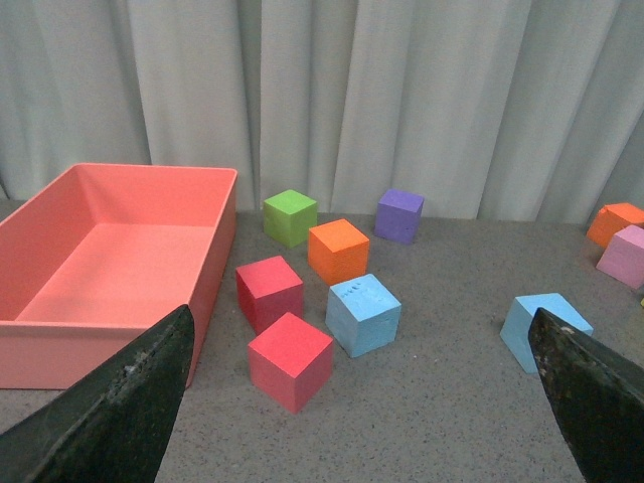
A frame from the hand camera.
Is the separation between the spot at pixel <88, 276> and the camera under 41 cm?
Nope
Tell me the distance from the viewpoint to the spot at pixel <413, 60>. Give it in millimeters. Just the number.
604
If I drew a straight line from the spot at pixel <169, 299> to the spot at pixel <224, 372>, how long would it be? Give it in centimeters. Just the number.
14.6
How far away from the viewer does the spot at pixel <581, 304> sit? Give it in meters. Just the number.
0.552
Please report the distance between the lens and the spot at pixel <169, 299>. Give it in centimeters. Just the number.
51.3
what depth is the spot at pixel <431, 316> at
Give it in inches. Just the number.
20.3
